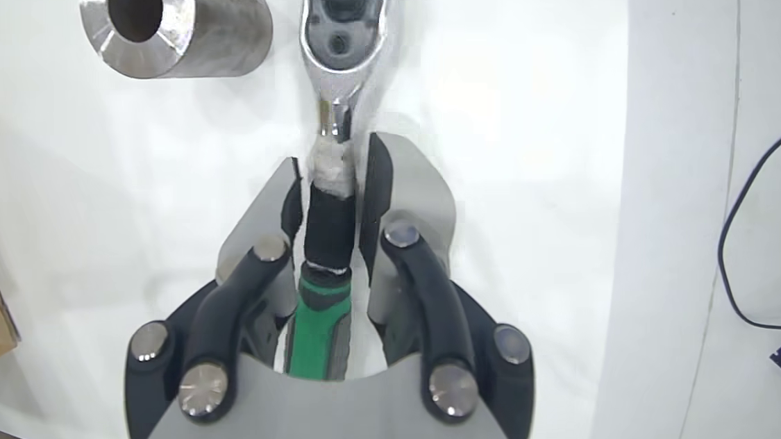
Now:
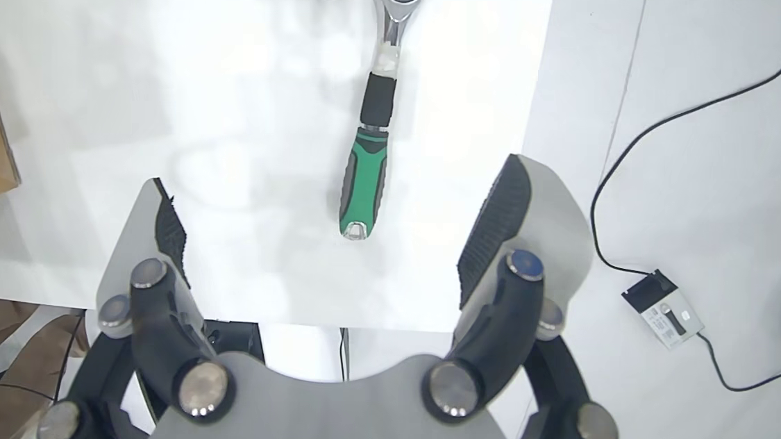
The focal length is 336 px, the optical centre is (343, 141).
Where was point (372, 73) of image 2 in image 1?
[313, 185]
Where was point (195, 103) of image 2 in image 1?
[107, 234]
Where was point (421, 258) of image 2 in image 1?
out of view
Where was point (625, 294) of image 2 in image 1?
[774, 356]
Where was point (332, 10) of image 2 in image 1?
[248, 91]
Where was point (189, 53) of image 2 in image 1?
[89, 172]
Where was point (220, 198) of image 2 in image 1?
hidden
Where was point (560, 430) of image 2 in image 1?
on the gripper
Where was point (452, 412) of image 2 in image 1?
on the gripper
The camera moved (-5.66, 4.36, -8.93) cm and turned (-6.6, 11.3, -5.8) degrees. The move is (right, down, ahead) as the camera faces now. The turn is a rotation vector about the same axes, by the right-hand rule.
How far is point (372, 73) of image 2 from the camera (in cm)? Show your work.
Match in image 1: (313, 185)
Lens distortion: small
Without the rotation = (313, 185) rotated by (6.6, -11.3, 5.8) degrees = (242, 140)
Shift in x = 242 - 372 = -130 px
Pixels from centre = 242 - 343 = -101 px
Depth = (focal length × move right - pixels from centre × move ahead) / shift = (336 × (-5.66) - (-101) × (-8.93)) / (-130) = (-1901.76 - 901.93) / (-130) = -2803.69 / (-130) = 21.6 cm
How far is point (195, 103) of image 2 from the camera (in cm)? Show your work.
Match in image 1: (107, 234)
Lens distortion: small
Without the rotation = (107, 234) rotated by (6.6, -11.3, 5.8) degrees = (-10, 175)
Shift in x = -10 - 195 = -205 px
Pixels from centre = -10 - 343 = -353 px
Depth = (focal length × move right - pixels from centre × move ahead) / shift = (336 × (-5.66) - (-353) × (-8.93)) / (-205) = (-1901.76 - 3152.29) / (-205) = -5054.05 / (-205) = 24.7 cm
